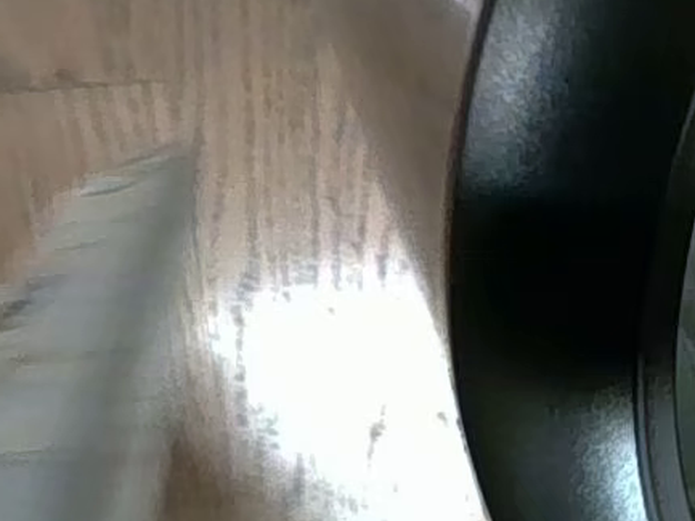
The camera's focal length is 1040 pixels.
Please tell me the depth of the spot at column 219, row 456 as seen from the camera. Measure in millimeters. 520
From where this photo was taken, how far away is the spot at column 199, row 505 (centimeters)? 53.6
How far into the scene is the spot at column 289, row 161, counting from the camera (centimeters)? 44.5
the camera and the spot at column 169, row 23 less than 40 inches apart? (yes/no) Yes.
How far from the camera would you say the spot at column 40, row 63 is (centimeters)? 41.5
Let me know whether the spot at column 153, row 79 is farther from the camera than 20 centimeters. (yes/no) Yes.
